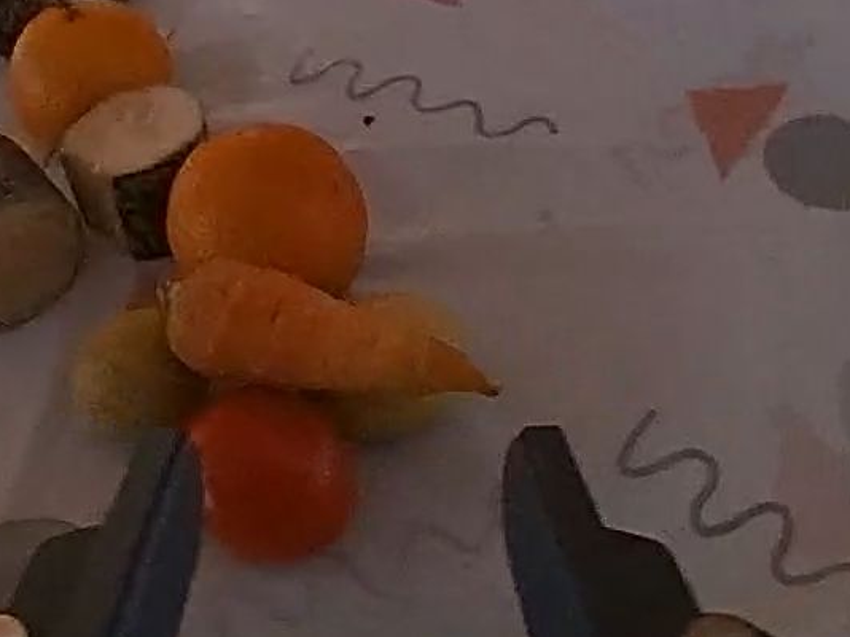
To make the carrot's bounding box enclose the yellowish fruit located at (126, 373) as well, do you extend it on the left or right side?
left

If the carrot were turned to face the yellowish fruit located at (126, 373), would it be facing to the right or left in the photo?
left

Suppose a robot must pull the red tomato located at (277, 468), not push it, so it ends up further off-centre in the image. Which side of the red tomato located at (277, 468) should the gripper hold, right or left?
left

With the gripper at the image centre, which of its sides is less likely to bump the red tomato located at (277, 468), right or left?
right

